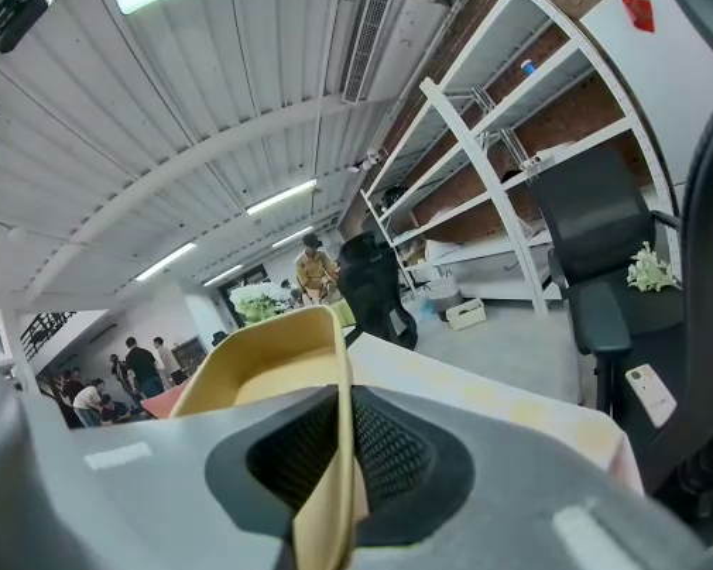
Tell me the distance from the viewpoint to the spot at pixel 158,195.
~1.92 m
Is the spot at pixel 216,184 farther from the camera than the spot at pixel 499,130, or is it the other way around?
The spot at pixel 216,184
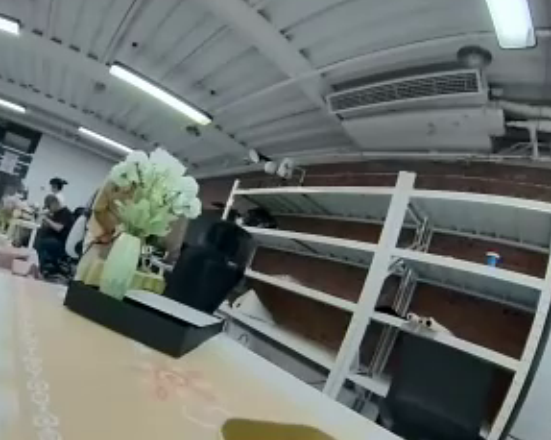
Tell me the distance from the viewpoint to the container at 294,439.
~0.19 m
Is the spot at pixel 492,321 farther from the camera than the spot at pixel 166,398, or is it the other way around?
The spot at pixel 492,321
